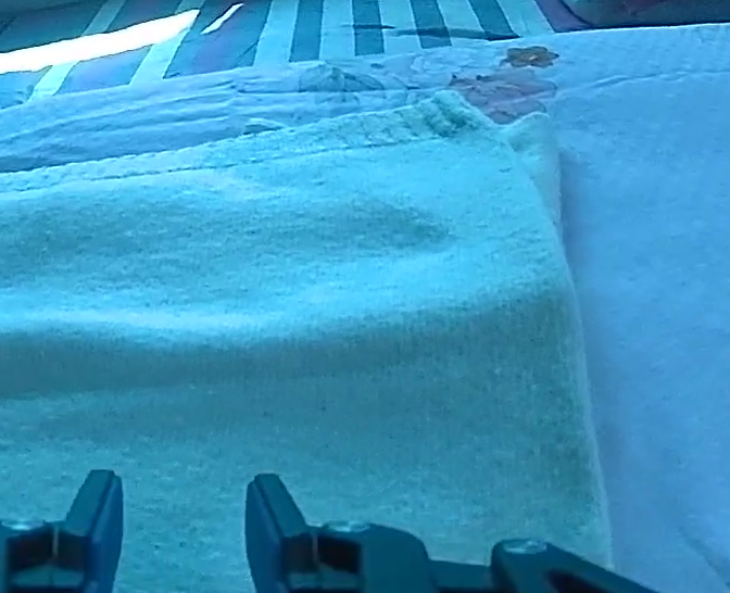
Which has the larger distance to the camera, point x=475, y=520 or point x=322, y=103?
Of point x=475, y=520 and point x=322, y=103, the more distant from the viewpoint is point x=322, y=103.
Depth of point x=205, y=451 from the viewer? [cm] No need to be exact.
The distance from the camera to point x=205, y=451 is 20 centimetres.
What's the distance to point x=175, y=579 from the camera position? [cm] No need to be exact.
Along the camera's viewing axis, point x=175, y=579 is 16 centimetres out.
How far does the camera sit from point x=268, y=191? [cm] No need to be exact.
Point x=268, y=191 sits 30 centimetres from the camera.
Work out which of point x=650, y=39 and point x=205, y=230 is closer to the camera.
Looking at point x=650, y=39 and point x=205, y=230, what sits nearer the lens is point x=205, y=230.
